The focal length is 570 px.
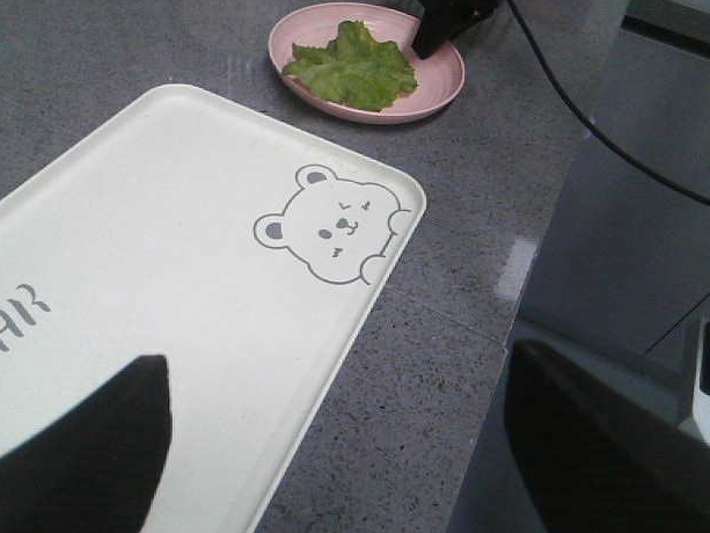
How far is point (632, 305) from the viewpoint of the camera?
123.4 centimetres

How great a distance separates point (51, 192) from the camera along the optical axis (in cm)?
42.0

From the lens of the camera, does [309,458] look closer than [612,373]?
Yes

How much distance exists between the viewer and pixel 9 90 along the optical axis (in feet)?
1.617

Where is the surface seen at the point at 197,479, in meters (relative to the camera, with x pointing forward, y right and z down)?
(0.314, -0.085, 0.115)

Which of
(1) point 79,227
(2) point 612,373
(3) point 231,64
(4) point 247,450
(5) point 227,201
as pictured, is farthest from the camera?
(2) point 612,373

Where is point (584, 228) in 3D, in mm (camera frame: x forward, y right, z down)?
(1154, 452, -75)

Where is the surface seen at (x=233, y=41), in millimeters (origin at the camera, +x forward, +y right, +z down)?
(592, -128, -237)

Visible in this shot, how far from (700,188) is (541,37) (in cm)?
47.9

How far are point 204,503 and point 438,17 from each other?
477 millimetres

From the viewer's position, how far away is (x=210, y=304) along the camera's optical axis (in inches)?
15.07

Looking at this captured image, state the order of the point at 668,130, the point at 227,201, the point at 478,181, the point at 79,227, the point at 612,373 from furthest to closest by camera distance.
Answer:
the point at 612,373 > the point at 668,130 > the point at 478,181 > the point at 227,201 > the point at 79,227

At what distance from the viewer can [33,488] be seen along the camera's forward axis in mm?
69

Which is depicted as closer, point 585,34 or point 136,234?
point 136,234

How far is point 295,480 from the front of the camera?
0.326 meters

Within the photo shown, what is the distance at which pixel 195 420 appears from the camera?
334 mm

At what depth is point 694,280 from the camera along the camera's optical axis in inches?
44.29

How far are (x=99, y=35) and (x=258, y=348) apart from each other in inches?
15.68

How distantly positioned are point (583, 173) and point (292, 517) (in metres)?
0.904

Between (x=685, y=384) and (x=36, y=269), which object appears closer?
(x=36, y=269)

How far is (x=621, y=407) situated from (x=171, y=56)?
568 millimetres

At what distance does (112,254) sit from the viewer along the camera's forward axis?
395mm

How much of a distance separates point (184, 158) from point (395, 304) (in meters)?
0.212
